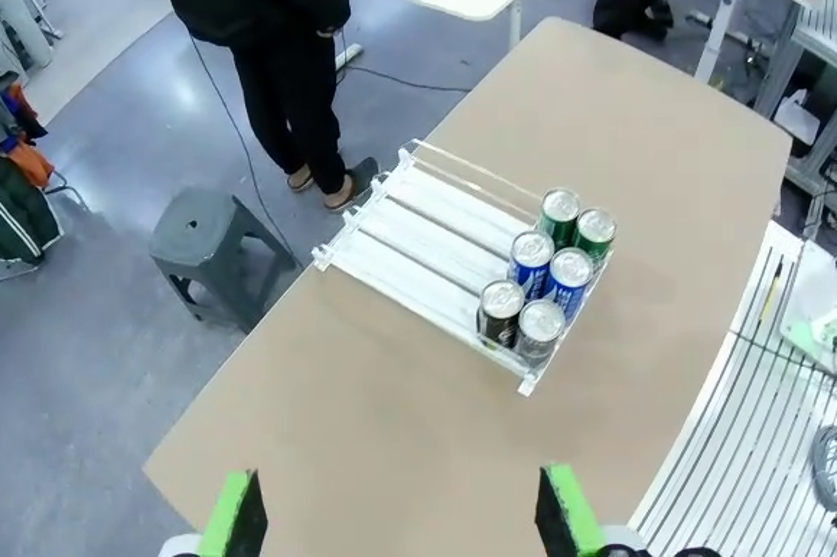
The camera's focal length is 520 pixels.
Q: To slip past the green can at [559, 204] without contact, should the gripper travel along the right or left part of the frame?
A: left
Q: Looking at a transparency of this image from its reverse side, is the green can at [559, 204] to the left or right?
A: left
